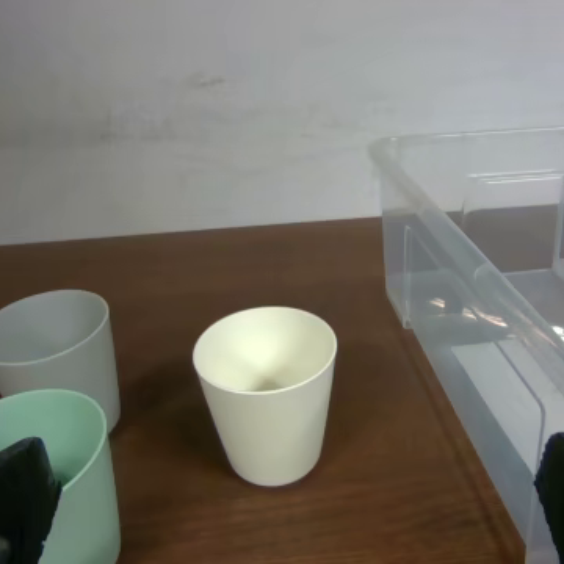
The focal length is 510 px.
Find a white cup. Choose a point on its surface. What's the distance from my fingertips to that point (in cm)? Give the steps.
Where the fingertips would meet: at (297, 463), depth ≈ 9.5 cm
White cup: at (263, 351), depth ≈ 31.5 cm
Forward = object depth - fingertip depth = 31.5 - 9.5 = 22.0 cm
Right of the fingertips ≈ -2.3 cm
Down from the fingertips ≈ 0.9 cm
Distance = sqrt(forward^2 + right^2 + down^2) = sqrt(22.0^2 + (-2.3)^2 + 0.9^2) = 22.1 cm
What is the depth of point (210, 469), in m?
0.31
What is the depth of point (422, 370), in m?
0.38
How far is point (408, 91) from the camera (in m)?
0.57
